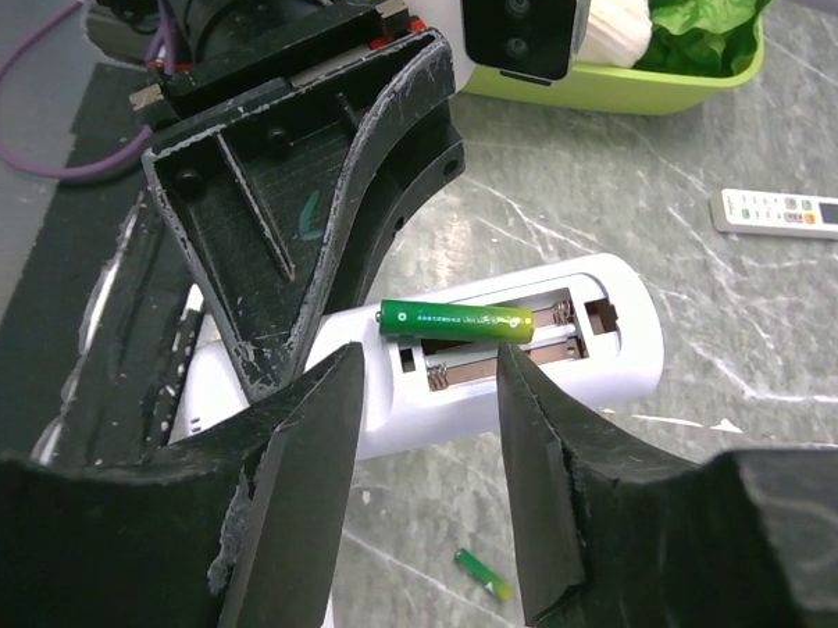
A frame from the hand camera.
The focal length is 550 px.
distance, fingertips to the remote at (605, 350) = 5.1 centimetres
